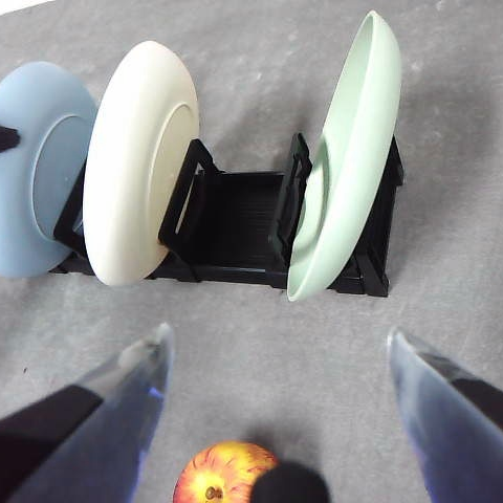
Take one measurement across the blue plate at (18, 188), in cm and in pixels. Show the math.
True size ≈ 18.3 cm
Opposite edges: (5, 276), (45, 63)
Size in the image = √((45 - 5)² + (276 - 63)²) = 217 px
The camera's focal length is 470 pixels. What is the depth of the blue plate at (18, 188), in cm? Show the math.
Depth = focal length · true size / size in the image = 470 · 18.3 / 217 = 39.6 cm
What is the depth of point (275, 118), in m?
0.51
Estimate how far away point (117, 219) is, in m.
0.32
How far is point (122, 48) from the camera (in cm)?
67.6
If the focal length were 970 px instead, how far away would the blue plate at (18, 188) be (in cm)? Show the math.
Depth = focal length · true size / size in the image = 970 · 18.3 / 217 = 81.8 cm
